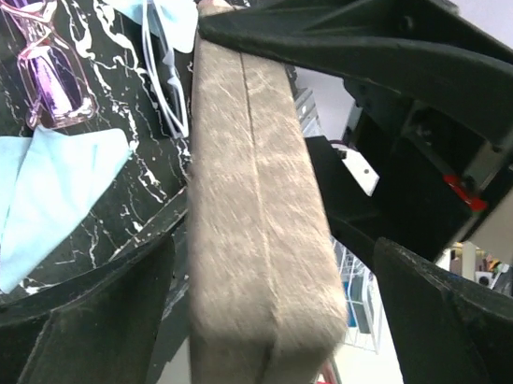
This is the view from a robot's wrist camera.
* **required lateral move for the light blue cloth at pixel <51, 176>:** left
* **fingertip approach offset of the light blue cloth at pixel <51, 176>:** 0.13 m
